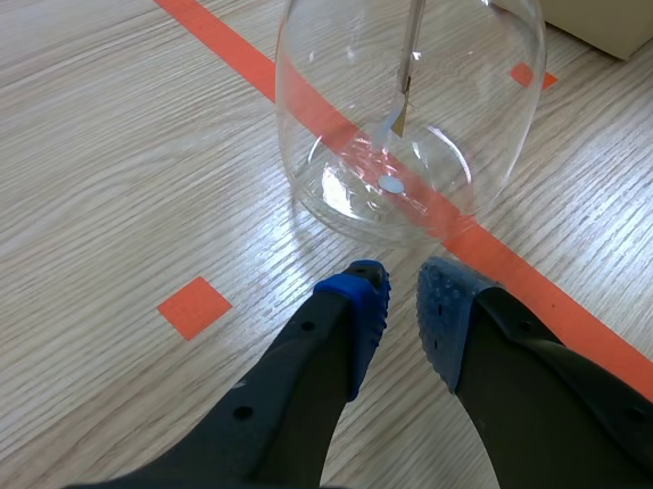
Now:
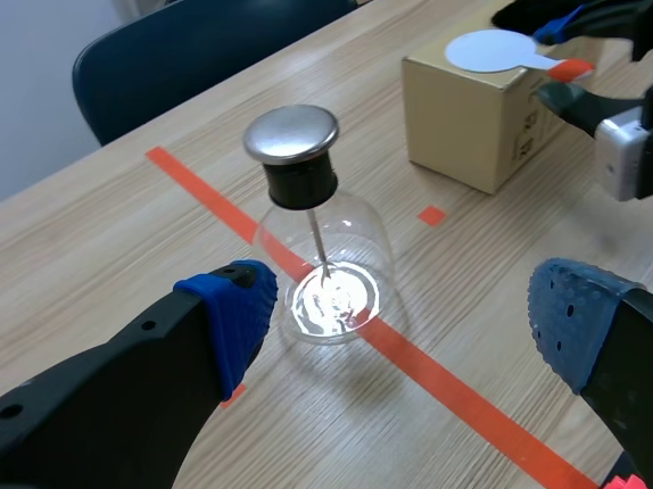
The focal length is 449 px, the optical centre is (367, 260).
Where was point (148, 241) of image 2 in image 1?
[62, 48]
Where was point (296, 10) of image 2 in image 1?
out of view
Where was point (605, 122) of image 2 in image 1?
out of view
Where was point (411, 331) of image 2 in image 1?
[520, 242]
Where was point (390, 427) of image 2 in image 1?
hidden
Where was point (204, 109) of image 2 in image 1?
out of view
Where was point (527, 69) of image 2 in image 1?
out of view
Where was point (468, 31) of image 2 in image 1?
out of view
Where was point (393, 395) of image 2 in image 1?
hidden
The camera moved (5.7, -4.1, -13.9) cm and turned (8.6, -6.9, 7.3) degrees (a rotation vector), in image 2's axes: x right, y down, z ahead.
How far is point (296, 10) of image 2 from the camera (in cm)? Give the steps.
Match in image 1: out of view, so can't triangulate
Estimated depth ≈ 66.3 cm
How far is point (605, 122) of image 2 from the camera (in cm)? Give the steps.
Match in image 1: out of view, so can't triangulate
Estimated depth ≈ 23.3 cm
